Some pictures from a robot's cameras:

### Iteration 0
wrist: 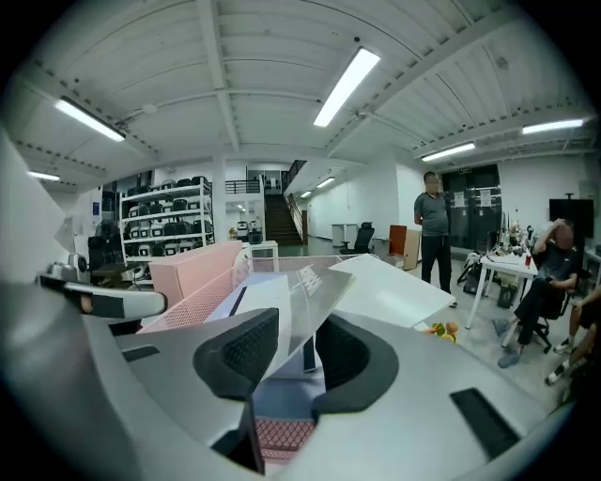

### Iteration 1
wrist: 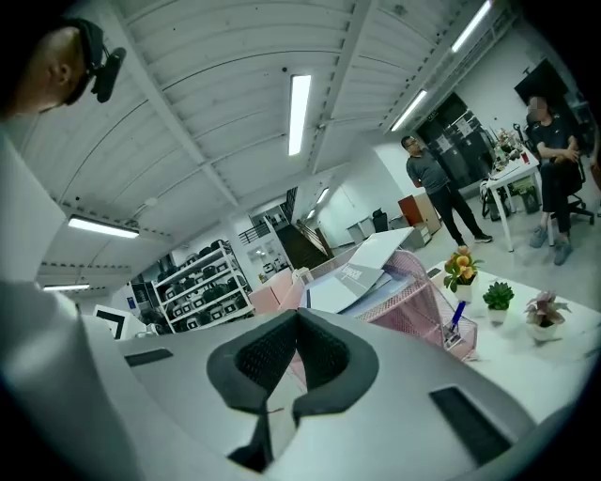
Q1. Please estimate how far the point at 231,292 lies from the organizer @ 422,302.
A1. 2.87 meters

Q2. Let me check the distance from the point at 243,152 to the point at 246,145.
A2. 0.16 meters

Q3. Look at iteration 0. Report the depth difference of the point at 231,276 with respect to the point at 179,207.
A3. -1.88 meters

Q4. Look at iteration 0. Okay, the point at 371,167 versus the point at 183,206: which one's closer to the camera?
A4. the point at 183,206

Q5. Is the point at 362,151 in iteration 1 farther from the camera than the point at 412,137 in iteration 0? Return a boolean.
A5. true

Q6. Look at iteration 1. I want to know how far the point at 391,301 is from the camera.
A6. 0.16 meters

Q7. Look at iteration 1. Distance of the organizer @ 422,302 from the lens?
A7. 0.16 meters

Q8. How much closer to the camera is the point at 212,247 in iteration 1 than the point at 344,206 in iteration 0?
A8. 1.64 meters

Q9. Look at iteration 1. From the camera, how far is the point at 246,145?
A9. 1.83 meters

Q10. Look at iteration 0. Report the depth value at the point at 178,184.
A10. 2.12 meters

